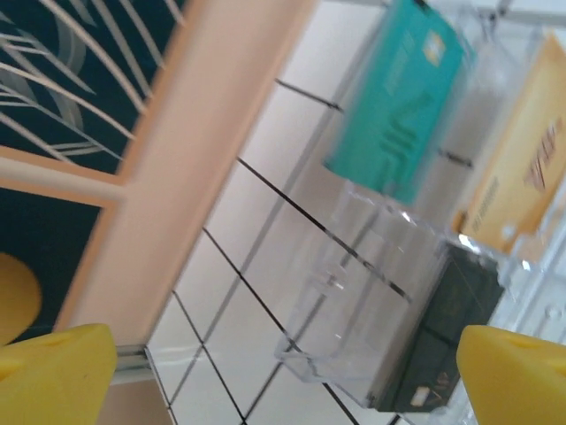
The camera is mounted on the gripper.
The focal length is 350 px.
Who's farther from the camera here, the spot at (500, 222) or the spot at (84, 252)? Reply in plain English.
The spot at (84, 252).
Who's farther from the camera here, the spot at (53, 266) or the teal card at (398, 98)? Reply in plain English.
The spot at (53, 266).
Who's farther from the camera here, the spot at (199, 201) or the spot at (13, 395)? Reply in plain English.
The spot at (199, 201).
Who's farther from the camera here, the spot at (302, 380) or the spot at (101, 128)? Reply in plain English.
The spot at (101, 128).
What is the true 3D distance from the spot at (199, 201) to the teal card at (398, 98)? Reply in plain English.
It comes to 0.334 metres.
